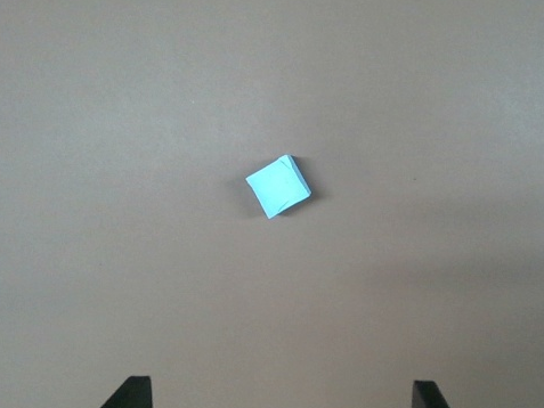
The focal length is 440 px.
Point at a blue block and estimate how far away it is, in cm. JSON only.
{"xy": [279, 187], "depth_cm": 56.3}
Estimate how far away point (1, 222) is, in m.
0.63
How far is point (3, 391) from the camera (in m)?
0.68
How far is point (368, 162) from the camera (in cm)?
60.4
